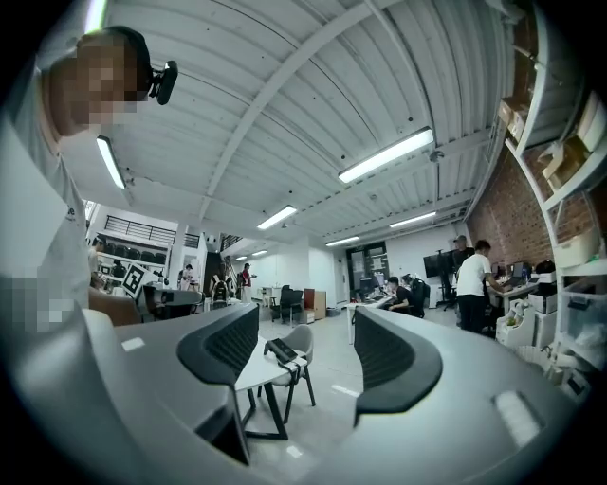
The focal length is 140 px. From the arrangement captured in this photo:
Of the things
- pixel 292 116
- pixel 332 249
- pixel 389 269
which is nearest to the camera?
pixel 292 116

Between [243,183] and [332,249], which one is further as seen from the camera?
[332,249]

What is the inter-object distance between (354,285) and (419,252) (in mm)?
2692

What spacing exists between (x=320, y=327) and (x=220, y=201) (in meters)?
3.822

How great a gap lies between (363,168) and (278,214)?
169.7 centimetres

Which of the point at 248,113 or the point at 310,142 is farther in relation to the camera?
the point at 310,142

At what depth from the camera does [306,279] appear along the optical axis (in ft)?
15.201

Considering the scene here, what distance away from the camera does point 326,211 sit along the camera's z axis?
3586 millimetres

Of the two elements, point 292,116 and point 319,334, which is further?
point 319,334

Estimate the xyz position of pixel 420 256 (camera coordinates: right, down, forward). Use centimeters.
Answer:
(397.4, 62.2, 405.7)

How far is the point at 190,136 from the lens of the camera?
53.03 inches

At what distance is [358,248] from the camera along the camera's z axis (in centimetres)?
552.5

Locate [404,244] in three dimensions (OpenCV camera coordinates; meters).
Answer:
(3.576, 0.247, 4.462)

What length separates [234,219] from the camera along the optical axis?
380.4 centimetres

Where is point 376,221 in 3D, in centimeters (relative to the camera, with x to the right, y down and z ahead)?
(224.8, -51.7, 414.2)

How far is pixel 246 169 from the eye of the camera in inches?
81.59

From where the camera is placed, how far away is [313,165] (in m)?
2.083

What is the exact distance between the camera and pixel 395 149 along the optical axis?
127.3 cm

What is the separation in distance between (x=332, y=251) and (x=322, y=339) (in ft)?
11.556

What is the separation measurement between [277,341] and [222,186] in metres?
2.669

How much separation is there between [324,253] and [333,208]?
2.302 metres

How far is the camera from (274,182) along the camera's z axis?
2.441 metres

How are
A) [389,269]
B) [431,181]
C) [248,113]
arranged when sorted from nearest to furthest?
1. [248,113]
2. [431,181]
3. [389,269]
